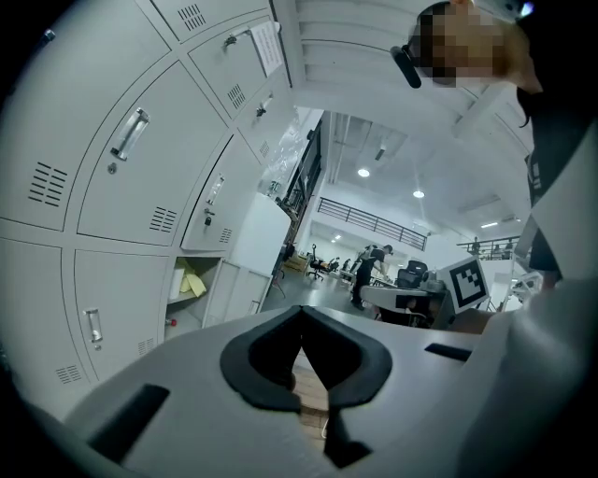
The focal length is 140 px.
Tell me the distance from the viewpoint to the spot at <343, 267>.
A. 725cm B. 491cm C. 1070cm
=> B
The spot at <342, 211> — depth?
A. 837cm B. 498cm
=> B
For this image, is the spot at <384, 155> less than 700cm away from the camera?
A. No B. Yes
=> B
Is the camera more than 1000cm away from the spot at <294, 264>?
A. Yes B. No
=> B
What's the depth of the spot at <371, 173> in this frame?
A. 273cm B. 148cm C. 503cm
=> C
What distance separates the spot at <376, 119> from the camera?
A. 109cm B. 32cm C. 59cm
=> A
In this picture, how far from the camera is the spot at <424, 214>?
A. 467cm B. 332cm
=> A
